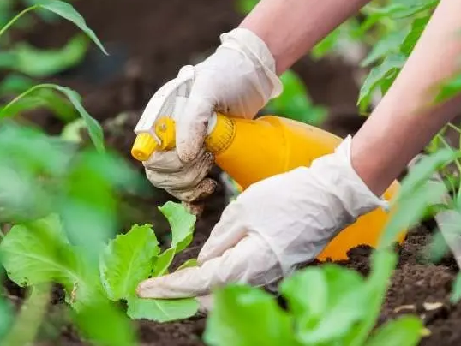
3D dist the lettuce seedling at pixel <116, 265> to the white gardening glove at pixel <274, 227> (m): 0.135
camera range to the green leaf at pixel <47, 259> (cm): 136.1
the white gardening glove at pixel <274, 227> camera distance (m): 1.352
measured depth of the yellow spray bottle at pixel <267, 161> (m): 1.489
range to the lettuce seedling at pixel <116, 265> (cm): 137.3
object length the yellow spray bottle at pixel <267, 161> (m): 0.256
